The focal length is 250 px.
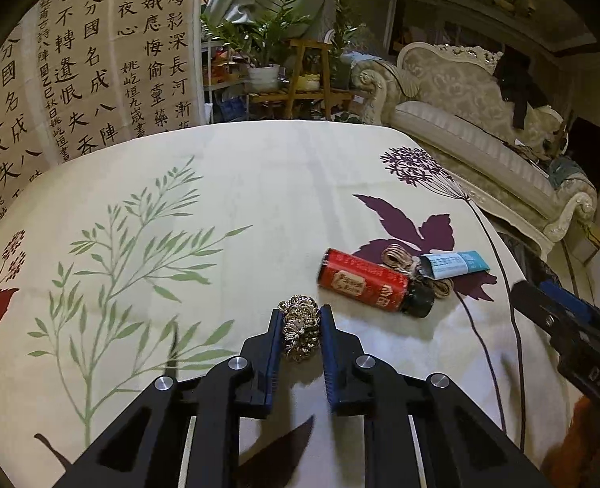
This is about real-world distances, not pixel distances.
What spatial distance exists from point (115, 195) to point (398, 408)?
292 millimetres

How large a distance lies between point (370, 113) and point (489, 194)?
0.927 meters

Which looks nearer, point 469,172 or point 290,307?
point 290,307

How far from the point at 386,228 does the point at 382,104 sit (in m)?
1.482

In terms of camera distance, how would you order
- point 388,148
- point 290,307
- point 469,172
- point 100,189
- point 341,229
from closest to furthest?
point 290,307
point 341,229
point 100,189
point 388,148
point 469,172

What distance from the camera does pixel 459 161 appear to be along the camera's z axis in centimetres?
120.1

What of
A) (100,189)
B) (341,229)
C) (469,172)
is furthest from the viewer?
(469,172)

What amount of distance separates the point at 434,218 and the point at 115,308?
272 millimetres

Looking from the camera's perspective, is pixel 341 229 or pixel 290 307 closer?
pixel 290 307

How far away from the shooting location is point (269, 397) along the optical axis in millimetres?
63

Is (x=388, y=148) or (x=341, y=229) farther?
(x=388, y=148)

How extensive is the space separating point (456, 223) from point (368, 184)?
9.8 centimetres

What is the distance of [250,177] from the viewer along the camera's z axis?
229 millimetres

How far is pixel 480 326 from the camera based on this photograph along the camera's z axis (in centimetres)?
13.1

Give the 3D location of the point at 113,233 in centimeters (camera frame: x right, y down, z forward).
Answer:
(-16.3, -1.1, 16.8)

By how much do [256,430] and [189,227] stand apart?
150 millimetres

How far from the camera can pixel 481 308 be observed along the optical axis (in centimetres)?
14.1

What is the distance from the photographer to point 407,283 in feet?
0.423

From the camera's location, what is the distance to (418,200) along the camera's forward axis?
22.4cm

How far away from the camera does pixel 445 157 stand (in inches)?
49.11

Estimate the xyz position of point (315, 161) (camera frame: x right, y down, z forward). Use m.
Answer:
(0.017, -0.090, 0.258)

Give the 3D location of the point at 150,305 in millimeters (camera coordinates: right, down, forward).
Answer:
(-94, 37, 129)

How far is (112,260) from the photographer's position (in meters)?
0.149
